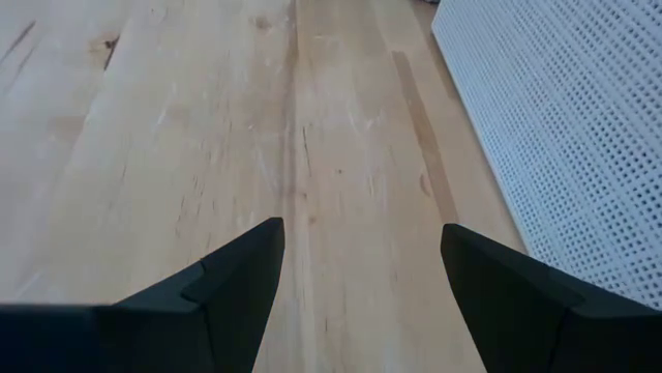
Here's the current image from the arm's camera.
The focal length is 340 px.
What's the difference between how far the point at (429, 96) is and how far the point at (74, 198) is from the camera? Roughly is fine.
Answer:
The point at (429, 96) is 12 centimetres farther back.
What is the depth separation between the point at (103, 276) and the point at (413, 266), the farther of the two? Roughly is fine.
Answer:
Looks like 4 centimetres.
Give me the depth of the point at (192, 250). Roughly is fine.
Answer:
It's roughly 17 centimetres from the lens.
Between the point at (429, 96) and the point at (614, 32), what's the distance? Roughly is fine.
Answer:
They're about 14 centimetres apart.
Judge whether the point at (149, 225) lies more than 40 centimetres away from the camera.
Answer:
no
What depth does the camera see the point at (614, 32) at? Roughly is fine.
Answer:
It's 16 centimetres away.
